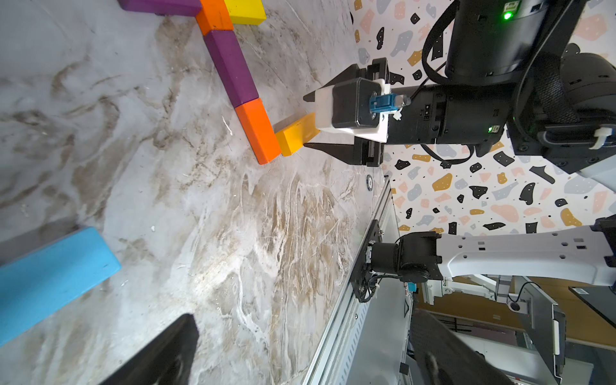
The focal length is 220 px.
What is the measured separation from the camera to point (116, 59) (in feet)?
0.48

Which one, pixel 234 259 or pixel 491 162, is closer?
pixel 234 259

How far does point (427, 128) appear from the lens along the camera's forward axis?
21.8 centimetres

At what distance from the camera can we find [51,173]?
0.389ft

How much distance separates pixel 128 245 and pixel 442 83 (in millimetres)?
299

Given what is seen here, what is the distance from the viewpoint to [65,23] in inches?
4.98

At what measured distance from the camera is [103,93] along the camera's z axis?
0.455ft

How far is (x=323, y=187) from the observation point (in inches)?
14.22

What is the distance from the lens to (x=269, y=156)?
0.780 ft

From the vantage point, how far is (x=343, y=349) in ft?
1.25

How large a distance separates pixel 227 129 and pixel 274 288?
172mm

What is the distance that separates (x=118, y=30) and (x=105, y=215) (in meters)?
0.12

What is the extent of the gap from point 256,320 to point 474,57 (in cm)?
29.8

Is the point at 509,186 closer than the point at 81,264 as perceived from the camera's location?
No

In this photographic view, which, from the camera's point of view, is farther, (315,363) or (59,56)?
(315,363)

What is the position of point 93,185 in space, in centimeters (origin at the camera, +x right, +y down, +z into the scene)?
(-12.9, -0.8, 13.2)

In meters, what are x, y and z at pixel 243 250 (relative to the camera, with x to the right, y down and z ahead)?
(-0.062, 0.048, 0.221)
